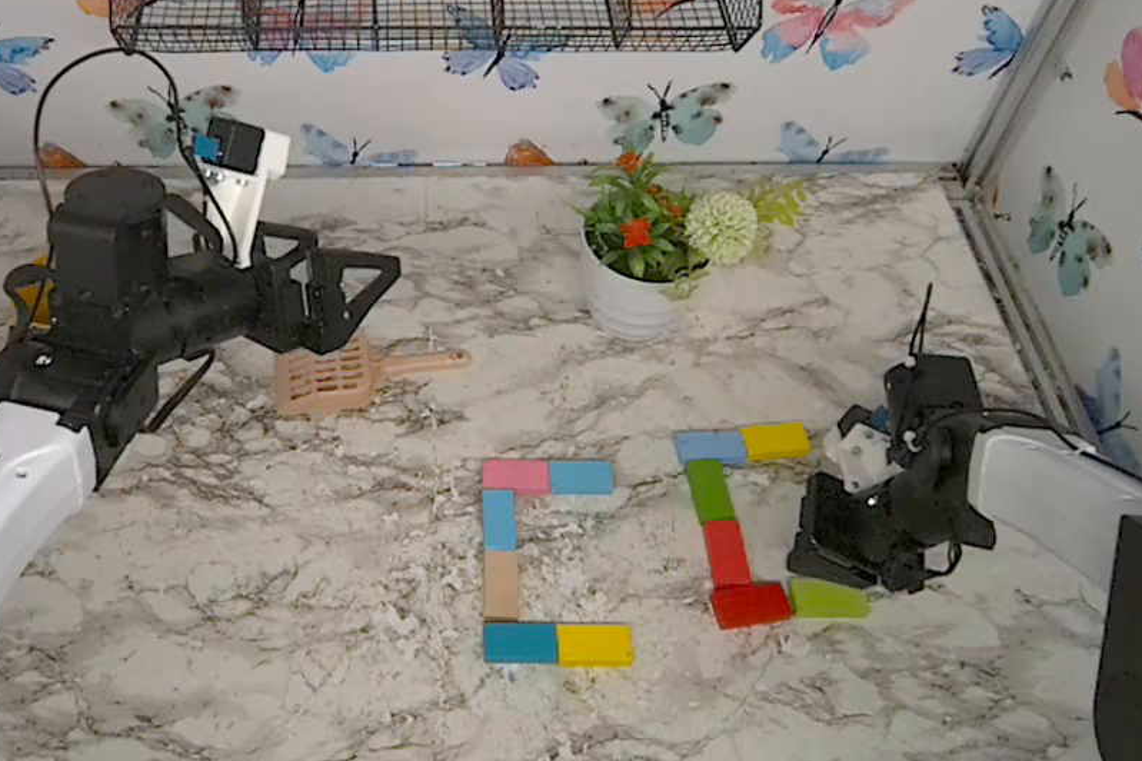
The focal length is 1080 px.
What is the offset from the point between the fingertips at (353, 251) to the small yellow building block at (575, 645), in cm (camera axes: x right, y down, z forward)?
17.5, 32.1, 10.9
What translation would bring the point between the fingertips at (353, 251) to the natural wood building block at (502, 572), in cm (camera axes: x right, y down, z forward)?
11.9, 27.2, 14.8
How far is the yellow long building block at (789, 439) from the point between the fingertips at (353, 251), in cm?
48.0
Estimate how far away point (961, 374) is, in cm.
78.8
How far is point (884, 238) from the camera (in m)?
1.18
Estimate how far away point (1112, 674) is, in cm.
50.1
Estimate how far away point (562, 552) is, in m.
0.94
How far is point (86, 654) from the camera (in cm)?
89.3
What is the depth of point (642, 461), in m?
1.00
